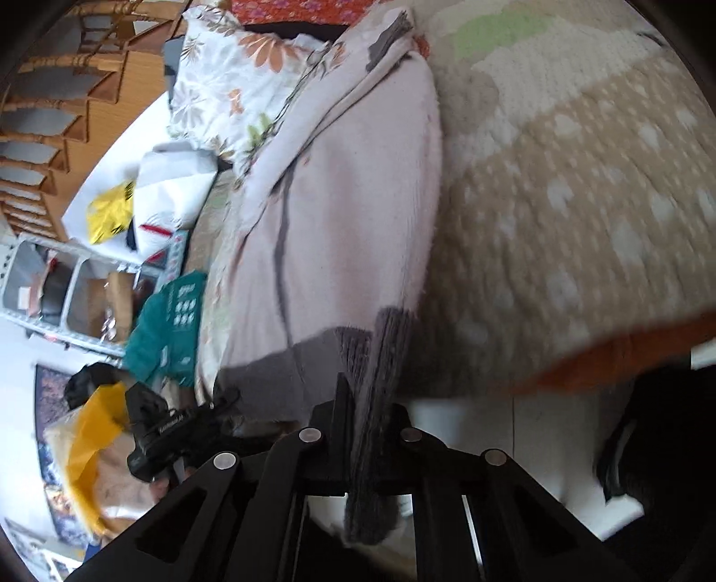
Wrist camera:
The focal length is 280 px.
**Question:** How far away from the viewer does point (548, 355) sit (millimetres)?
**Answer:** Approximately 89 mm.

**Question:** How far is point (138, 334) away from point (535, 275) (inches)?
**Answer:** Roughly 40.7 in.

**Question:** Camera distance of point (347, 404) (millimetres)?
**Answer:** That's 101 mm.

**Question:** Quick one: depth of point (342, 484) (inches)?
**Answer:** 2.6 in, roughly.

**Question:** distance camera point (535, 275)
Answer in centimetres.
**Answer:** Roughly 9.5 cm.

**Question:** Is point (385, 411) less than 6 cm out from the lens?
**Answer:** no

